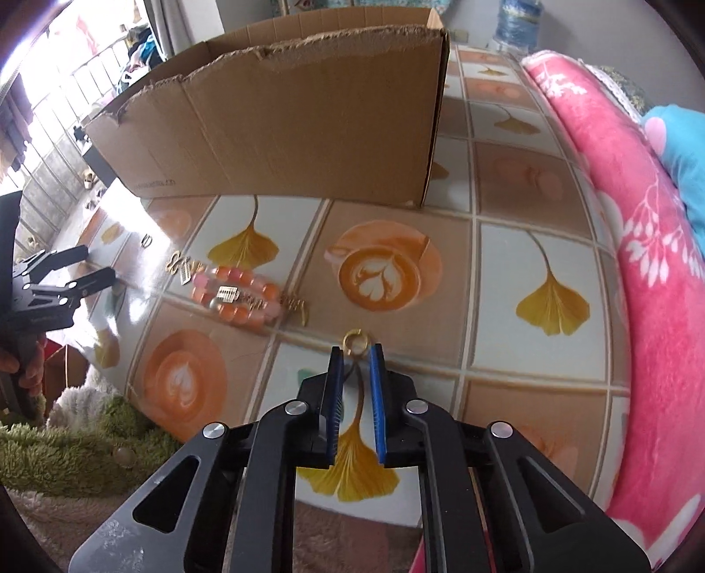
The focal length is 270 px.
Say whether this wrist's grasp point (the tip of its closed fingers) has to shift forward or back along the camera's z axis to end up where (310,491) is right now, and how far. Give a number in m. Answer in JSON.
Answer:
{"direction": "back", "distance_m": 0.028}

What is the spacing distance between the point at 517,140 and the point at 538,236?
0.12 m

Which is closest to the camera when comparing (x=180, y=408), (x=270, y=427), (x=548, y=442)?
(x=270, y=427)

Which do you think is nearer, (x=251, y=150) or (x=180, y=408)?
(x=180, y=408)

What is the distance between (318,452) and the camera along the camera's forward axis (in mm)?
67

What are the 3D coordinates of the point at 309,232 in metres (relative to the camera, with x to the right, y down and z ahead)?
(-0.033, -0.036, 0.166)

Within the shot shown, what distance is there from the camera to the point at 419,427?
0.240 feet

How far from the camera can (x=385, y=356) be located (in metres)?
0.13

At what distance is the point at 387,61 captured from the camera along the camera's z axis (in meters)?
0.08

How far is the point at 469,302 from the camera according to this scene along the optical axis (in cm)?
13.7

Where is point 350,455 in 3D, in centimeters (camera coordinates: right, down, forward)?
(-0.5, 7.7, 10.9)

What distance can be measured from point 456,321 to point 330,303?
0.221 feet

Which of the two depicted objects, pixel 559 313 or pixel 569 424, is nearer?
pixel 569 424

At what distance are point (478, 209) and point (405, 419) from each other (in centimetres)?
14.5

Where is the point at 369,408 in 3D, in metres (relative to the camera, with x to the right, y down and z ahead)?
(0.004, 0.056, 0.119)

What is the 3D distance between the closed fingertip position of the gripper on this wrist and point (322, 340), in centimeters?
2.4

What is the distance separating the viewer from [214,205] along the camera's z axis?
0.615 feet

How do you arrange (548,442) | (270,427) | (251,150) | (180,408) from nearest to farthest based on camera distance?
(270,427) → (548,442) → (180,408) → (251,150)

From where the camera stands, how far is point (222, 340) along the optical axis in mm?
138

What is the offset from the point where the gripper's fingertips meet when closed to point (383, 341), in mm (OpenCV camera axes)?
(10, -11, 4)

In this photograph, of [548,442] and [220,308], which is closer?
[548,442]

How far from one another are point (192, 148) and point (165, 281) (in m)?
0.10

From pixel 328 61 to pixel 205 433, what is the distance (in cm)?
14.9

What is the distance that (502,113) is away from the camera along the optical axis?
22.1 centimetres

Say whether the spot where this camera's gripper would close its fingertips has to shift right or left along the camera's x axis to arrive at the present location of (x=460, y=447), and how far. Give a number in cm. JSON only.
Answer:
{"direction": "right", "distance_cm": 2.6}

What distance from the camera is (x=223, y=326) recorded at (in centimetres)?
14.2

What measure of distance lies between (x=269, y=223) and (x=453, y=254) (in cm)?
12.0
